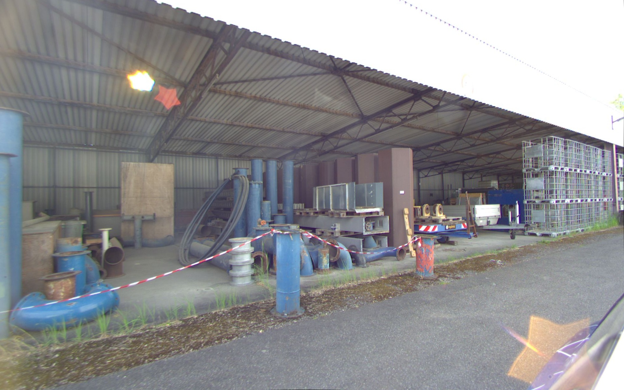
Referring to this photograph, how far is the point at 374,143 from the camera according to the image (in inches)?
777

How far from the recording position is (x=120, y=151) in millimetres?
16270

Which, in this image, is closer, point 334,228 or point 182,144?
point 334,228

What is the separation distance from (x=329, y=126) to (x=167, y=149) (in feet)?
28.7

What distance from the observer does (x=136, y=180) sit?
1086cm

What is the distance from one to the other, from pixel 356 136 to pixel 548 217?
9.30 metres

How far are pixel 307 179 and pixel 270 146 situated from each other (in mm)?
6730

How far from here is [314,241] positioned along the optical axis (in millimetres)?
9090

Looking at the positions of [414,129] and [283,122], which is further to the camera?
[414,129]

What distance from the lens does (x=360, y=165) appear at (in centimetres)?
938

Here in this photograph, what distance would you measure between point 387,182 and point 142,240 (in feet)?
25.8

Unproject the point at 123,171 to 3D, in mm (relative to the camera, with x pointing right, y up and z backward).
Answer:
(-6097, 617, -10676)

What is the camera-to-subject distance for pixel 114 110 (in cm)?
1120

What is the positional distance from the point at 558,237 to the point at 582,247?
1966 mm

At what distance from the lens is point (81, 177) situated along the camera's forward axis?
15349mm

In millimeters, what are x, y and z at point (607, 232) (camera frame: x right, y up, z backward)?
(11295, -1510, -12149)

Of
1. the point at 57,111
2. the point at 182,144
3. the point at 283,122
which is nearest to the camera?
the point at 57,111

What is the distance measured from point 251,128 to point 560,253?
39.7 ft

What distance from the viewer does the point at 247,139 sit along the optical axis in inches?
658

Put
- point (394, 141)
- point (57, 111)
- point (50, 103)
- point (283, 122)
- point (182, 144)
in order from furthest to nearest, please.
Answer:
point (394, 141) > point (182, 144) > point (283, 122) > point (57, 111) > point (50, 103)

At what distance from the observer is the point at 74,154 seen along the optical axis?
1526 centimetres

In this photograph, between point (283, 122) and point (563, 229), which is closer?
point (563, 229)

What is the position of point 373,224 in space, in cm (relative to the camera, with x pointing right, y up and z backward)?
(173, -82, -843)
